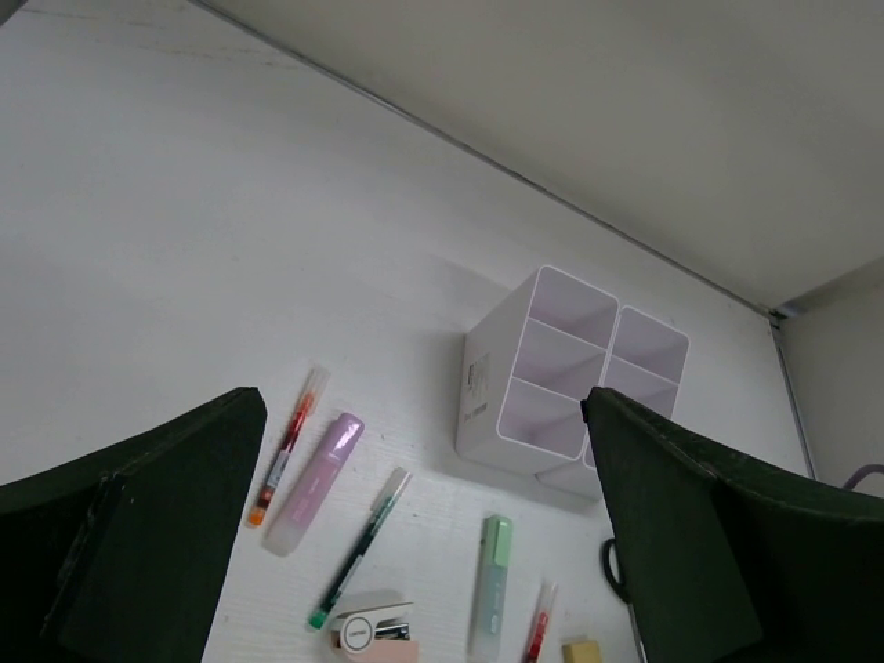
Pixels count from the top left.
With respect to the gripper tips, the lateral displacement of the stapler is 4.5 cm left.
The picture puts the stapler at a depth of 39.3 cm.
